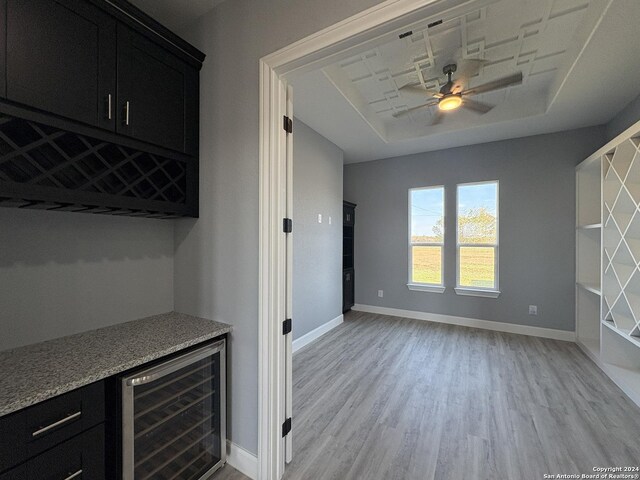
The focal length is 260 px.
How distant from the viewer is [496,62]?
2562mm

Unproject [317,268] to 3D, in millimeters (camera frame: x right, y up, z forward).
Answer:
(-35, -403, 3715)

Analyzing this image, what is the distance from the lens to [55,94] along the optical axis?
1145mm

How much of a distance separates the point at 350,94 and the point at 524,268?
3489mm

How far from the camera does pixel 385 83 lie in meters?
2.90

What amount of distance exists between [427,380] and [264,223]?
2.33 meters

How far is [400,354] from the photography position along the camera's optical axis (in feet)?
10.4

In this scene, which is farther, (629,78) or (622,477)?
(629,78)

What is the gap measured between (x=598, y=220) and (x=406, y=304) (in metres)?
2.77

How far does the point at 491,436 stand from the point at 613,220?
2.40 meters

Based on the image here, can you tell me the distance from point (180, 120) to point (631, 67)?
361 centimetres

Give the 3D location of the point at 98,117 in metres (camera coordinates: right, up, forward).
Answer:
(-1.07, 0.59, 1.27)

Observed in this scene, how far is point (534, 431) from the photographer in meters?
1.89

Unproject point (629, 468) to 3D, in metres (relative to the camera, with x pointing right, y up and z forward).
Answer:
(1.87, -1.38, 1.59)

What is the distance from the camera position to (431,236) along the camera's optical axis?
4543 mm

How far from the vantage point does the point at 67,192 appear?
1193mm

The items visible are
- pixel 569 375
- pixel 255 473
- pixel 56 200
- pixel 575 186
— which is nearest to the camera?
pixel 56 200

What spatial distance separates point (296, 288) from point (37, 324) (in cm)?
225

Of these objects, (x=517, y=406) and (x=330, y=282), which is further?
(x=330, y=282)

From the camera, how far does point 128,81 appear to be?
1.39 metres

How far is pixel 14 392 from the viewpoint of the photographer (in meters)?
0.90

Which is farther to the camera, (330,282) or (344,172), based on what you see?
(344,172)

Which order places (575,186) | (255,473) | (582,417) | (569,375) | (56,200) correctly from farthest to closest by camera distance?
(575,186), (569,375), (582,417), (255,473), (56,200)
